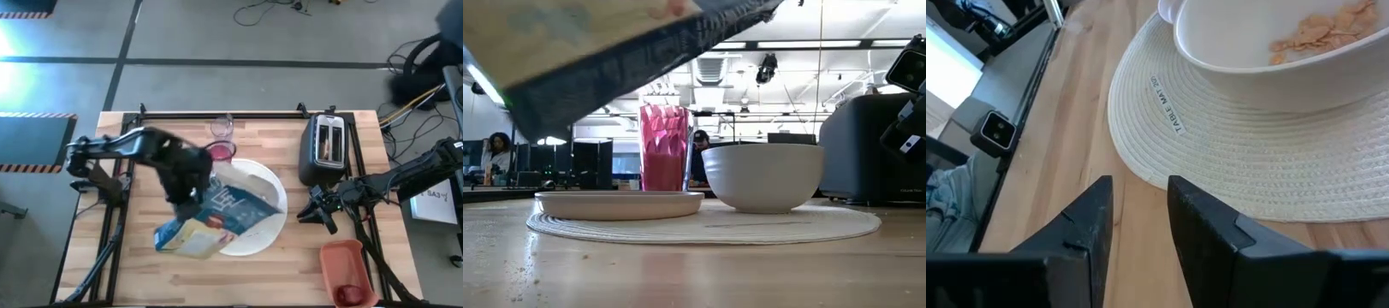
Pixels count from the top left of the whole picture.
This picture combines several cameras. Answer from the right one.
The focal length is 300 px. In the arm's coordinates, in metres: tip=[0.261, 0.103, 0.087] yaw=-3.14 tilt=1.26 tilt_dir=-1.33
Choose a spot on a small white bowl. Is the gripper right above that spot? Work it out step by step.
Small white bowl: pixel (1286, 31)
Going straight down, the gripper lands at: (1240, 278)
Error right in the image ~ 0.092 m
Error up in the image ~ 0.163 m
Image right, in the arm's axes = (cos(yaw), sin(yaw)) = (cos(-3.14), sin(-3.14)) = (-1.000, -0.002)
Image up, in the arm's axes = (-sin(yaw), cos(yaw)) = (0.002, -1.000)
Move = error right * image right + error up * image up = 0.092 * (-1.000, -0.002) + 0.163 * (0.002, -1.000) = (-0.092, -0.163) m
New position = tip + move = (0.261, 0.103) + (-0.092, -0.163) = (0.169, -0.060) m
Distance to move = sqrt((-0.092)**2 + (-0.163)**2) = 0.187 m
Lined up (within 0.02 m)? 0.187 >= 0.02, so no
